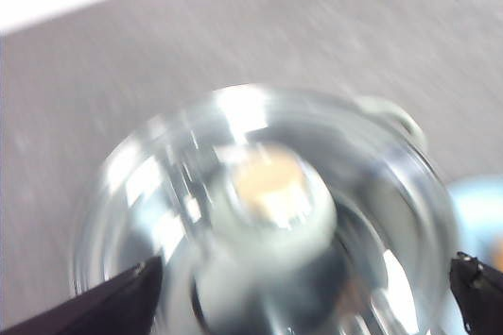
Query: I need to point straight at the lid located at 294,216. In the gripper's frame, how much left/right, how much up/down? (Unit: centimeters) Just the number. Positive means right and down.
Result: [-0.8, 2.8]
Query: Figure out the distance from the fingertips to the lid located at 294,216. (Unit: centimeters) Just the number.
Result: 10.1
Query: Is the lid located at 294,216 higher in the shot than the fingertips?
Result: yes
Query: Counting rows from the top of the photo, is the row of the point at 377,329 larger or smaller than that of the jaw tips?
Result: larger
